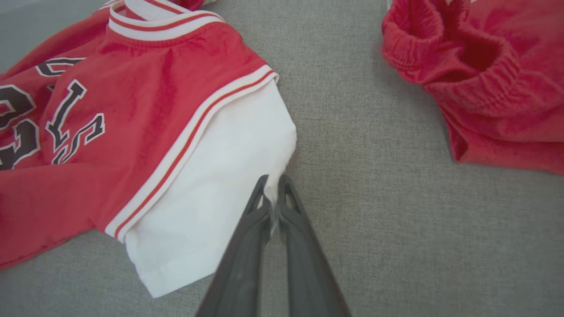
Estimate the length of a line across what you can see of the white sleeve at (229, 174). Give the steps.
True size: about 14.9 cm
Edge pixels: (146, 286), (283, 102)
Size in the image = sqrt((283 - 146)^2 + (286 - 102)^2) = 229 px
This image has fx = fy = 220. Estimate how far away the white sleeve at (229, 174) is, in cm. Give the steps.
Depth = focal length * true size / size in the image = 220 * 14.9 / 229 = 14.3 cm
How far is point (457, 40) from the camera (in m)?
0.119
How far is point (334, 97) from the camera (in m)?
0.156
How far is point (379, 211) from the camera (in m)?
0.128
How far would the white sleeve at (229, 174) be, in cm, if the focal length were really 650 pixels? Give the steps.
Depth = focal length * true size / size in the image = 650 * 14.9 / 229 = 42.3 cm
